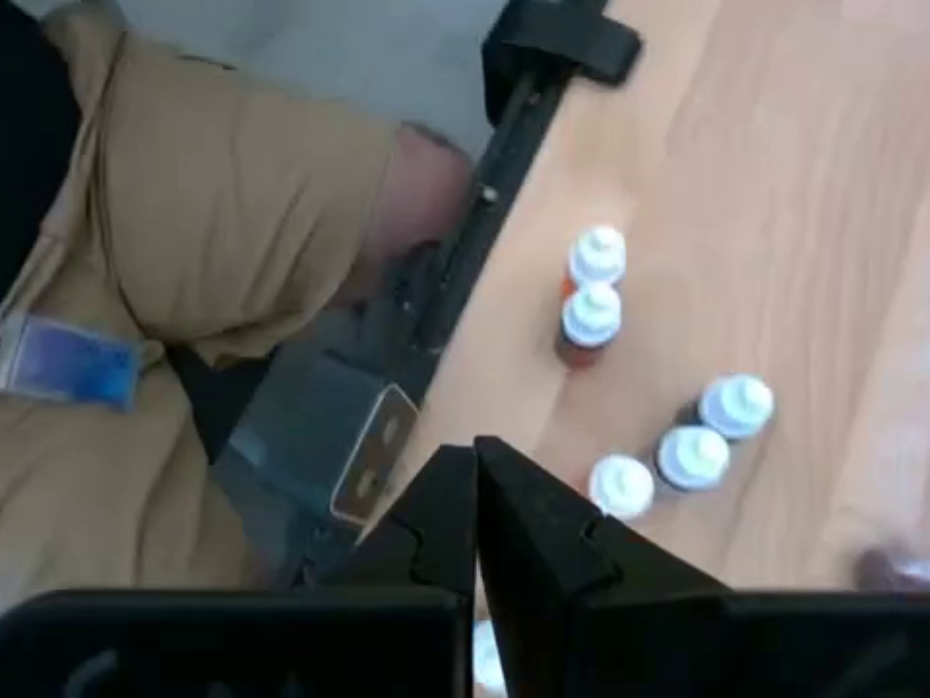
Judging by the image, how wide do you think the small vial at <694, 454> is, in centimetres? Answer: 1.9 centimetres
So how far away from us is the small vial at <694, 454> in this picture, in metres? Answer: 0.174 metres
